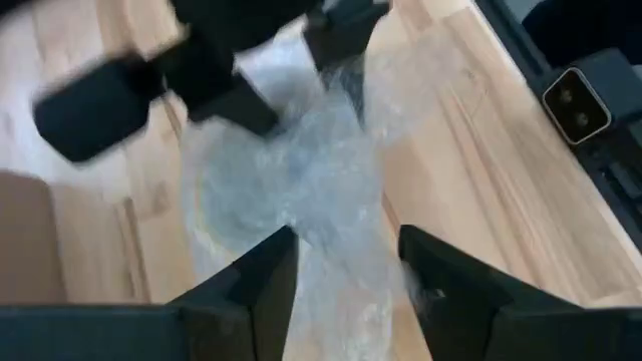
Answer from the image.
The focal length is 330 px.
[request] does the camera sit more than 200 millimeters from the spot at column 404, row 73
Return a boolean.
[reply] True
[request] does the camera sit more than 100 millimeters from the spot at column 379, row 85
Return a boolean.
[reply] True
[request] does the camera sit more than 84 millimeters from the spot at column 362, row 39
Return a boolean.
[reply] True
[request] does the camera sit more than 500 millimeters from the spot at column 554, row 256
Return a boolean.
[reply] False
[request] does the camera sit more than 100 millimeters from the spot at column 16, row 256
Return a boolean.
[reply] True
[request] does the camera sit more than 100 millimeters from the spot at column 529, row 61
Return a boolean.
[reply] True
